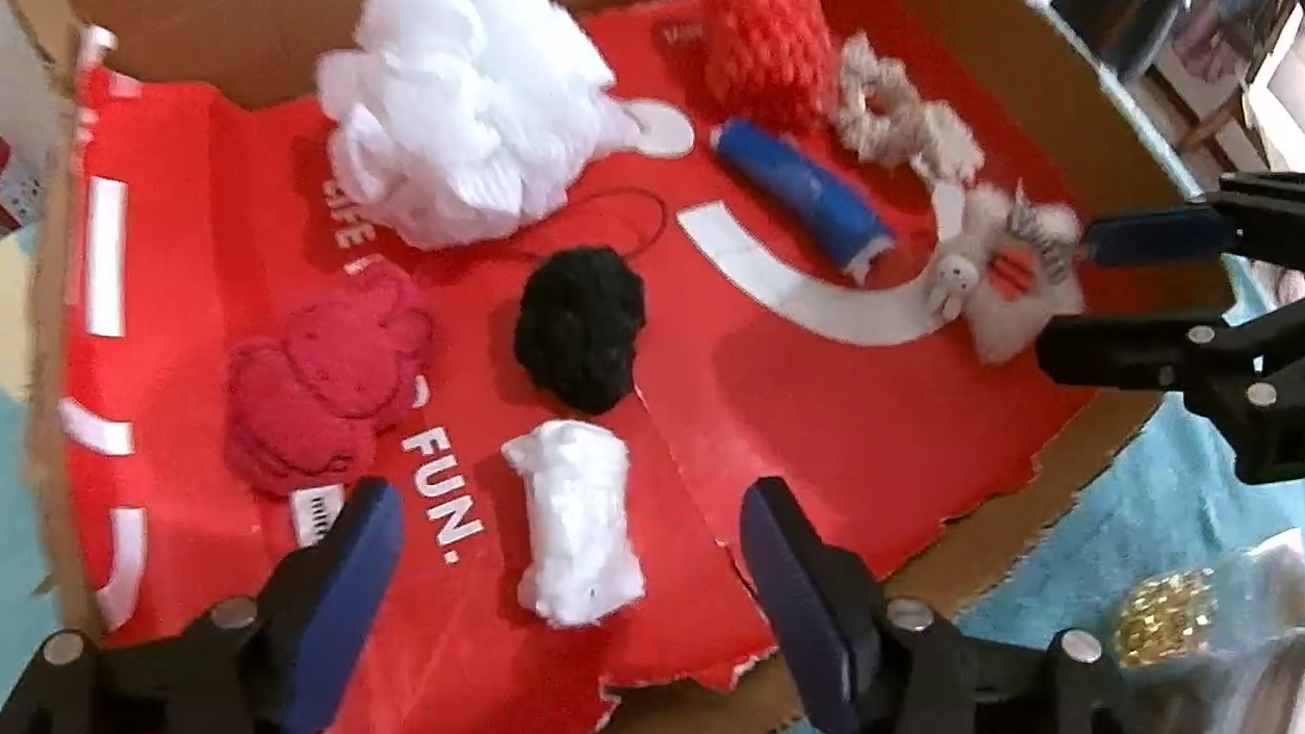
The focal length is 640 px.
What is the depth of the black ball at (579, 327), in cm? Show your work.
Real size ≈ 3.1 cm
Opposite edges: (519, 317), (634, 337)
Size in the image = √((634 - 519)² + (337 - 317)²) = 117 px
Depth = focal length · real size / size in the image = 640 · 3.1 / 117 = 17.0 cm
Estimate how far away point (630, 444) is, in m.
0.179
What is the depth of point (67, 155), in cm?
14.5
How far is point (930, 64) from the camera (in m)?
0.252
